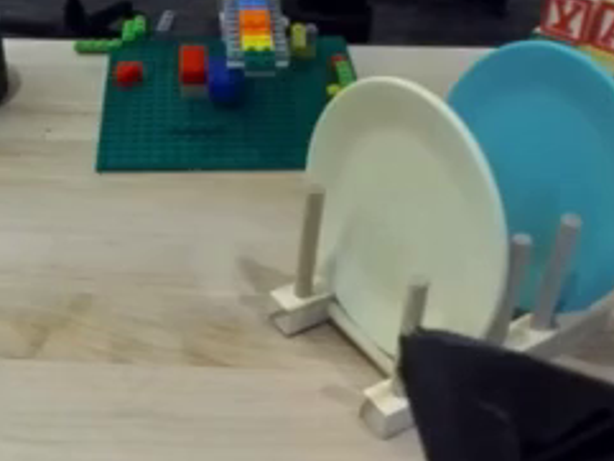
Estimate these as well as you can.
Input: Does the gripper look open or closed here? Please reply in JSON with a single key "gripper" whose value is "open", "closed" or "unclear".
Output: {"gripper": "unclear"}
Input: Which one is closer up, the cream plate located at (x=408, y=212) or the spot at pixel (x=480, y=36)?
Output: the cream plate located at (x=408, y=212)
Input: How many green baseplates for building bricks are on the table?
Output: Just one.
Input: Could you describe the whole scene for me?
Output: A pale wooden tabletop holds a rack with upright pegs, where a cream plate and a blue plate stand on edge. Behind them is a dark green building-brick baseplate with colourful bricks on it, and some letter blocks peek in at the top right. A dark, blurry shape, likely part of the gripper, covers the lower right corner.
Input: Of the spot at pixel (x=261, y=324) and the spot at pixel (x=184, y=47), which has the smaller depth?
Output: the spot at pixel (x=261, y=324)
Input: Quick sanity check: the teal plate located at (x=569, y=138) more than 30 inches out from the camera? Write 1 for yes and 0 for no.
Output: 0
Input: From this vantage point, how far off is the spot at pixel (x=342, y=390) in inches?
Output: approx. 15.4 inches
